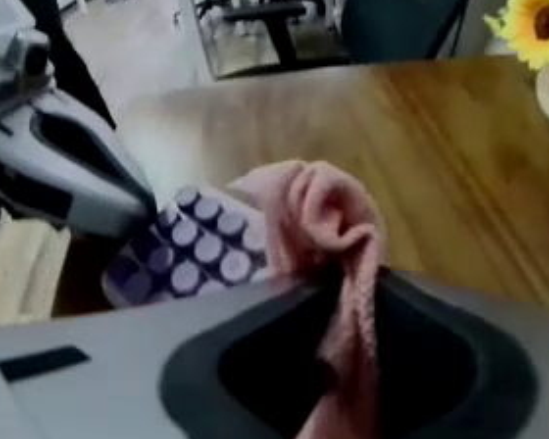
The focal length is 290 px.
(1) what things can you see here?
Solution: a pink cloth, a purple and white patterned item, a wooden table, a chair, a yellow flower and grey robot parts
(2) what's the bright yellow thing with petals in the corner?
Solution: it's a yellow flower that looks like a sunflower.
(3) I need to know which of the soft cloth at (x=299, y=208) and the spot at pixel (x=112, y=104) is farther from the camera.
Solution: The spot at pixel (x=112, y=104) is deeper.
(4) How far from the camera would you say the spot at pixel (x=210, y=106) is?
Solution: 305 millimeters, roughly.
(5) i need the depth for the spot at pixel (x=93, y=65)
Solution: Looks like 2235 millimeters.
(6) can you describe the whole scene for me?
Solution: a gripper is holding up some fabric over a wooden table, with a patterned item lying behind it. another grey robot arm reaches in from the left. there's an office chair in the background and a flower in the top right corner.
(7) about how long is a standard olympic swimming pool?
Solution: an olympic swimming pool is 50 metres long.
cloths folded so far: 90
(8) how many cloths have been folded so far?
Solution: 90 cloths
